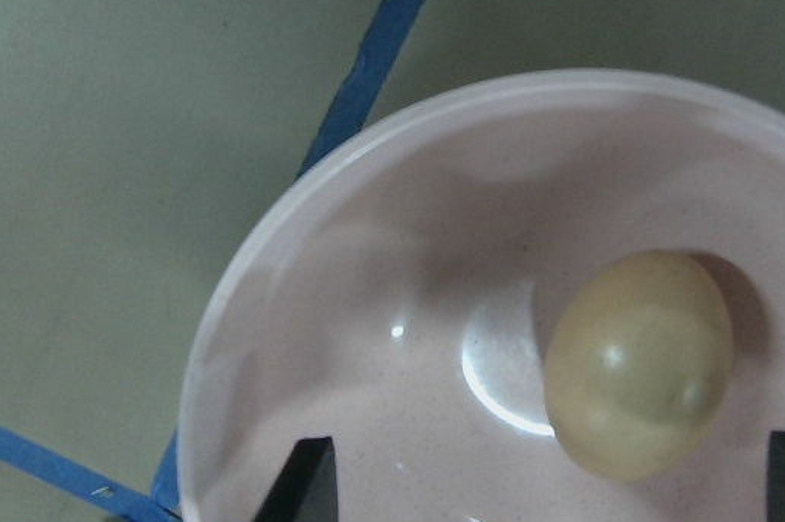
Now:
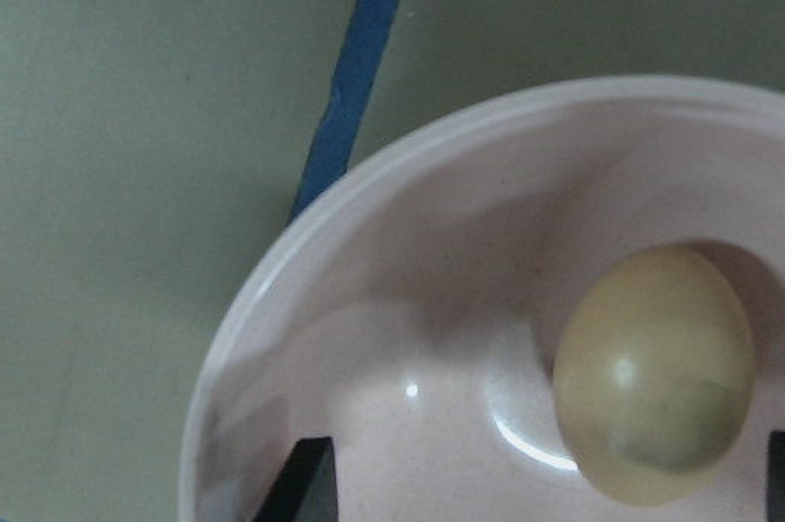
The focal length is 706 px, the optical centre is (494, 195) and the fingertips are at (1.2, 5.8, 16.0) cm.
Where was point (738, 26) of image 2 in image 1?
[739, 53]
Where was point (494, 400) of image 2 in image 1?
[468, 362]
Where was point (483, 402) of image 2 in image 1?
[458, 362]
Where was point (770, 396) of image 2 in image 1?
[740, 396]
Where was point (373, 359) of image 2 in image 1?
[367, 303]
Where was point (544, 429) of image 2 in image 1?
[511, 396]
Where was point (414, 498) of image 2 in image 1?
[381, 442]
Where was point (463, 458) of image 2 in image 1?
[433, 411]
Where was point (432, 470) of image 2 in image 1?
[402, 419]
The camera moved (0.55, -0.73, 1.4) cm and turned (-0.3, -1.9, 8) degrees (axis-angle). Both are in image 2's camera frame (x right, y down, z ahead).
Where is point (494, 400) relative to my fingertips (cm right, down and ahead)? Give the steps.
Same point in image 1: (468, 362)
Lens distortion: small
With the camera's turn undone = (468, 362) rotated by (0.3, 1.9, -8) degrees = (515, 358)
Shift in y = 358 - 400 = -42 px
Pixels from centre = 358 - 195 = 163 px
Depth = (focal length × move down - pixels from centre × move ahead) / shift = (706 × (-0.73) - 163 × 1.4) / (-42) = (-515.38 - 228.2) / (-42) = -743.58 / (-42) = 17.7 cm
Right of the camera = (x - centre x) × depth / focal length = (494 - 494) × 17.7 / 706 = 0.0 cm
Down from the camera = (y - centre y) × depth / focal length = (400 - 195) × 17.7 / 706 = 5.1 cm
From the fingertips = (right, down, depth) - fingertips = (0.0, 5.1, 17.7) - (1.2, 5.8, 16.0) = (-1.2, -0.7, 1.7) cm
Between the fingers? no
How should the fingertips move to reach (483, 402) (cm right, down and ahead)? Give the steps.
Same point in image 1: (458, 362)
Lens distortion: small
With the camera's turn undone = (458, 362) rotated by (0.3, 1.9, -8) degrees = (505, 360)
Shift in y = 360 - 402 = -42 px
Pixels from centre = 360 - 195 = 165 px
Depth = (focal length × move down - pixels from centre × move ahead) / shift = (706 × (-0.73) - 165 × 1.4) / (-42) = (-515.38 - 231) / (-42) = -746.38 / (-42) = 17.8 cm
Right of the camera = (x - centre x) × depth / focal length = (483 - 494) × 17.8 / 706 = -0.3 cm
Down from the camera = (y - centre y) × depth / focal length = (402 - 195) × 17.8 / 706 = 5.2 cm
From the fingertips = (right, down, depth) - fingertips = (-0.3, 5.2, 17.8) - (1.2, 5.8, 16.0) = (-1.5, -0.6, 1.8) cm
Between the fingers? no
